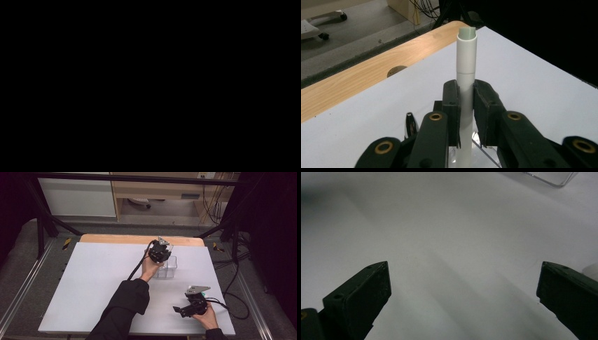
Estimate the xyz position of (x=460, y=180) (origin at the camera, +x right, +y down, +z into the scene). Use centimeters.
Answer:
(1.3, -9.2, 18.4)

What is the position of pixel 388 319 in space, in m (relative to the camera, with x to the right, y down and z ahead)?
(-0.049, 0.051, 0.121)

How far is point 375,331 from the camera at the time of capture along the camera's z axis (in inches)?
4.66

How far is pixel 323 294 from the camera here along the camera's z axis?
0.14 m

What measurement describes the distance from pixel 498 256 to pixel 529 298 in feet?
0.14

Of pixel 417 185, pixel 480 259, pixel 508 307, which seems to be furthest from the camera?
pixel 417 185

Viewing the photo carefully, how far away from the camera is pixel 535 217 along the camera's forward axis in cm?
14.8

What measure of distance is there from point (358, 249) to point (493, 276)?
136mm

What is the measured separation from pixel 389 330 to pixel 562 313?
11.5 cm

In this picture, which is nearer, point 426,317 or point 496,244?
point 426,317

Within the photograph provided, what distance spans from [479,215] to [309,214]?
20.8 cm

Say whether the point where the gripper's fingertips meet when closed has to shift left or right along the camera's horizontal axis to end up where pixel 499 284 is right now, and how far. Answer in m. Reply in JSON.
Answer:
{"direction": "right", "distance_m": 0.032}

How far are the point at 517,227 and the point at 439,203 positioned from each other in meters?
0.09

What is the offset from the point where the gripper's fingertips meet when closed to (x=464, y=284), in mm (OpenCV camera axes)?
(3, 17, 15)

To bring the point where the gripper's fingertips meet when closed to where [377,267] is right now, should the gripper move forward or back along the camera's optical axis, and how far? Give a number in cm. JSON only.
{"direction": "back", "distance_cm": 3.2}

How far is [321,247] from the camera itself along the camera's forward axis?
163 mm

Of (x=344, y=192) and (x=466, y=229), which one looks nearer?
(x=466, y=229)

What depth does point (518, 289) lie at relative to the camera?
120mm

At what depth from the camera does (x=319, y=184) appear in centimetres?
21.4

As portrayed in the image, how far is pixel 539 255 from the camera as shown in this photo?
13.1 centimetres

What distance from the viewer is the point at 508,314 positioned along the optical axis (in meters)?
0.11

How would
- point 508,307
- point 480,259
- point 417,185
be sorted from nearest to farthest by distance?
point 508,307, point 480,259, point 417,185

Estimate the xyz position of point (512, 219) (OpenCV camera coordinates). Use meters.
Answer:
(0.063, -0.036, 0.150)

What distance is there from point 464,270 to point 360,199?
0.16m

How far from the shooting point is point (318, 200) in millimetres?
199

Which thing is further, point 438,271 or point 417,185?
point 417,185

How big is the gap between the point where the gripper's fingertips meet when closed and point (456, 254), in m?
0.03
